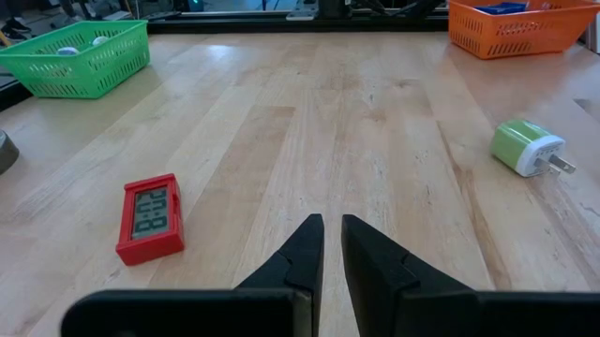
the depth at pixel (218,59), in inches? 17.7
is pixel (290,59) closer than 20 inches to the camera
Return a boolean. True
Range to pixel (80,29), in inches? 17.3
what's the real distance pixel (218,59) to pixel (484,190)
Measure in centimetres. 39.1
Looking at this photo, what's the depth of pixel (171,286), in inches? 6.5
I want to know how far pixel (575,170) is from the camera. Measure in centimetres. 22.1
